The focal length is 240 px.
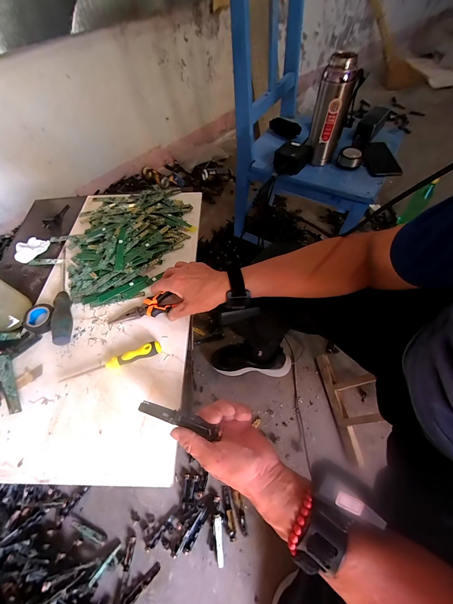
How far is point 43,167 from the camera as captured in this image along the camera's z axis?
3.297 feet

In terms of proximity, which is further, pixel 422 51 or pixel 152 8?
pixel 422 51

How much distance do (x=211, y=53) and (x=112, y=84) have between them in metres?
0.446

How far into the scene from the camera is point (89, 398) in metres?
0.355

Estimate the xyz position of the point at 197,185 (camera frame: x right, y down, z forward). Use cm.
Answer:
(-14.5, -59.5, 120.8)

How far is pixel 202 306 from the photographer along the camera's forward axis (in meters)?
0.364

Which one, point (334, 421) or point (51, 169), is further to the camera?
point (51, 169)

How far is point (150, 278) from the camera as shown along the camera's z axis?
0.461 m

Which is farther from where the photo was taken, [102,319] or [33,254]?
[33,254]

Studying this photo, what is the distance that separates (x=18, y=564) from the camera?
53.7cm

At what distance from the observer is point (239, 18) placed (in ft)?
1.634

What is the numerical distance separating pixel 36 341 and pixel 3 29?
983 millimetres

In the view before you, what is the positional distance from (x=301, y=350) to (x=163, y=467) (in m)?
0.602

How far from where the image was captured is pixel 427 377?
311 millimetres

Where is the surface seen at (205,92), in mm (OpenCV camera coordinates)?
(-105, -1020, 1156)

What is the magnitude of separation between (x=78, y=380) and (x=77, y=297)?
15.7 centimetres

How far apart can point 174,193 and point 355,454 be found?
32.84 inches

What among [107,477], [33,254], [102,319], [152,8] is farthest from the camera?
[152,8]

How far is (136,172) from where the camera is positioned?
3.982 feet

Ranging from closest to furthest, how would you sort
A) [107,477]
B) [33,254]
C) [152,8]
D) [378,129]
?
[107,477] → [33,254] → [378,129] → [152,8]

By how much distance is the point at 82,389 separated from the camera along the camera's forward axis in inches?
14.20

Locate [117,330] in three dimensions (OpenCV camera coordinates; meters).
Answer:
(-0.188, 0.049, 0.410)

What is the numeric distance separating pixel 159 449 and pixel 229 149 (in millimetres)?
1339
